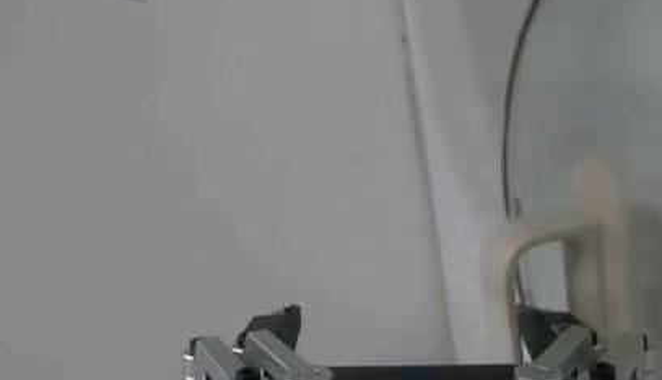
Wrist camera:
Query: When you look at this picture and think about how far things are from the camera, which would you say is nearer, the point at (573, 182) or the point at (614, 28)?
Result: point at (614, 28)
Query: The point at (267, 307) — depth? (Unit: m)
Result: 0.587
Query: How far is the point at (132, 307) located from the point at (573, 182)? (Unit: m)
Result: 0.472
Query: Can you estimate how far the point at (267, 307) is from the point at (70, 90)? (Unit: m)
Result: 0.290
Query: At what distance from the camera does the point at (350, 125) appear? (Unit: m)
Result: 0.559
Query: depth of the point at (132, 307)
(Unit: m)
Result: 0.574
